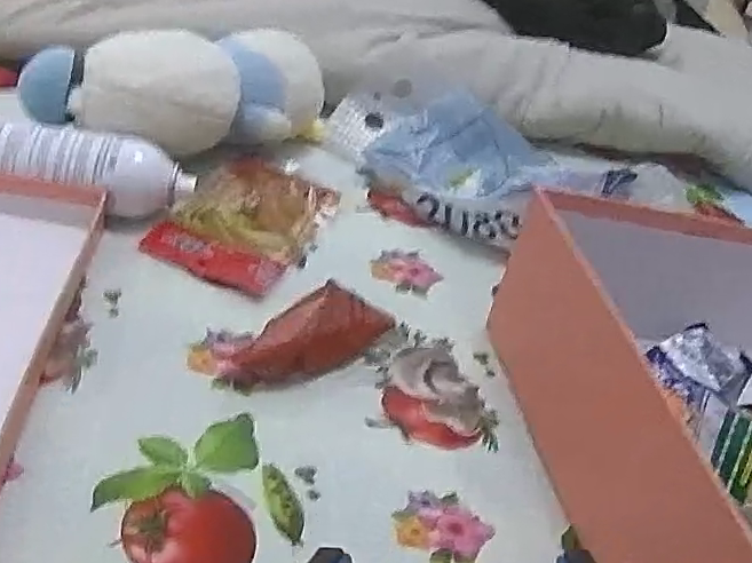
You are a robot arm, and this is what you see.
Input: Give the pixel coordinates of a red packet. Format: JSON
Output: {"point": [319, 333]}
Input: Estimate the distance from the camera to the orange box located at x=640, y=407. Give it in inches. Format: JSON
Output: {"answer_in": 17.3}
